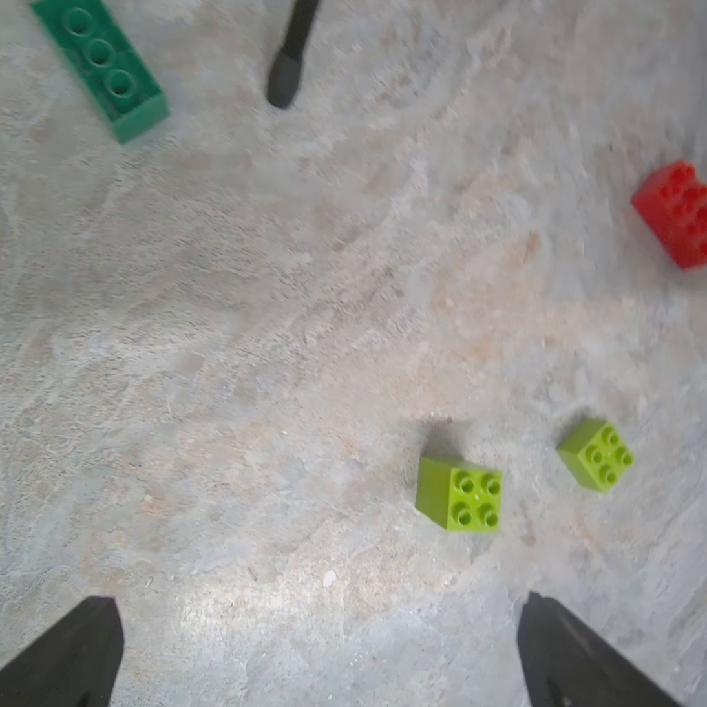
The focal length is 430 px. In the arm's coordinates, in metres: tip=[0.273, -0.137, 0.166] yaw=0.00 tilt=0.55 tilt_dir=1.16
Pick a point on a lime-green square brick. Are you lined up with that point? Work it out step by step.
Lime-green square brick: at (457, 488)
Spot straight below the gripper: (259, 473)
Offset right in the image ≈ 0.101 m
Offset up in the image ≈ -0.006 m
Image right, in the arm's axes = (cos(yaw), sin(yaw)) = (cos(0.00), sin(0.00)) = (1.000, 0.000)
Image up, in the arm's axes = (-sin(yaw), cos(yaw)) = (0.000, 1.000)
Move = offset right × image right + offset up × image up = 0.101 × (1.000, 0.000) + (-0.006) × (0.000, 1.000) = (0.101, -0.006) m
Target = tip + move = (0.273, -0.137) + (0.101, -0.006) = (0.374, -0.143) m
Length of the move = √(0.101² + (-0.006)²) = 0.101 m
Lined up (within 0.02 m)? 0.101 ≥ 0.02, so no
